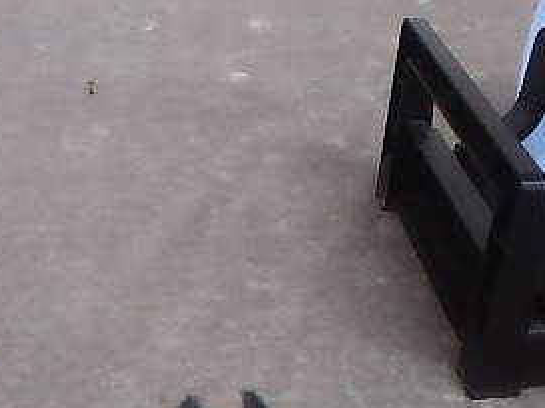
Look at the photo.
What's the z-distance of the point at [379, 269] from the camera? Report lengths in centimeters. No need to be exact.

I'd estimate 34 centimeters.

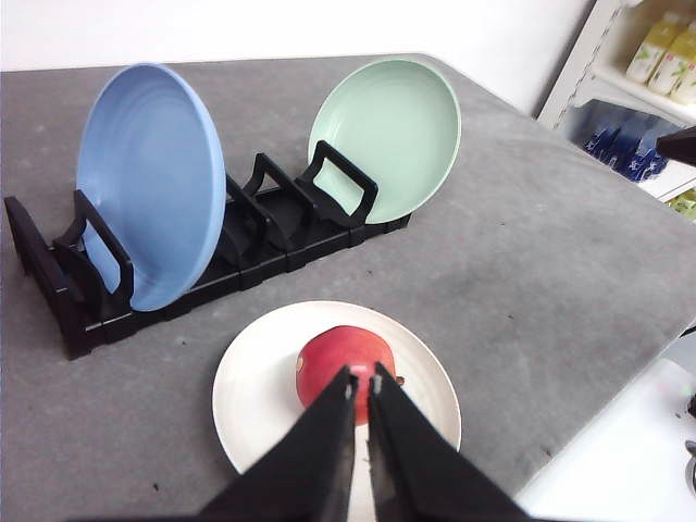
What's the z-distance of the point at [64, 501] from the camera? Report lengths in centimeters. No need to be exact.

I'd estimate 32 centimeters.

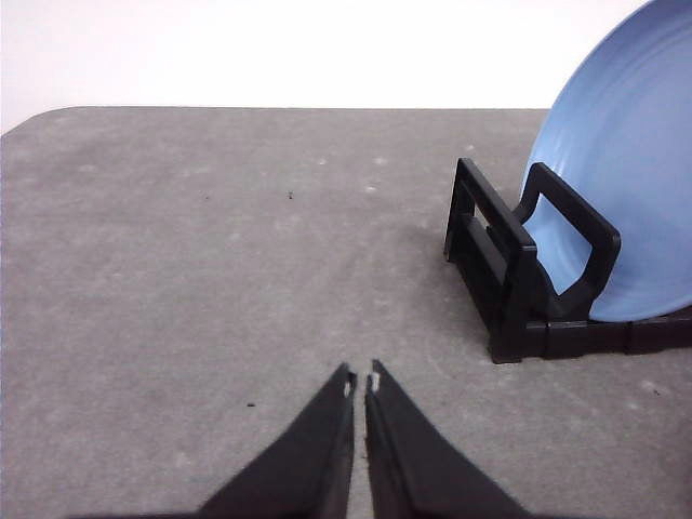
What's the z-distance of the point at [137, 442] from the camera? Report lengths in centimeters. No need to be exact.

I'd estimate 23 centimeters.

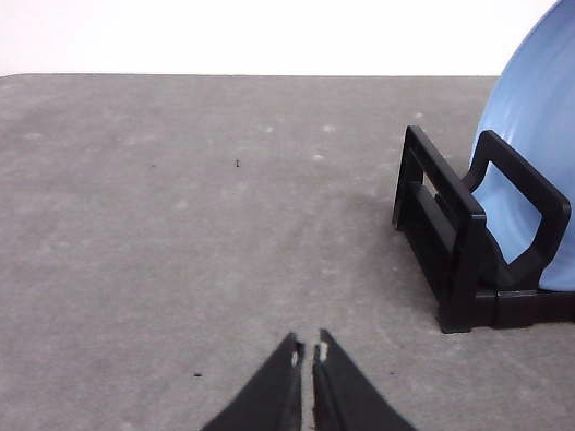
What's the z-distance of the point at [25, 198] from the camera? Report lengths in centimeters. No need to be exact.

I'd estimate 41 centimeters.

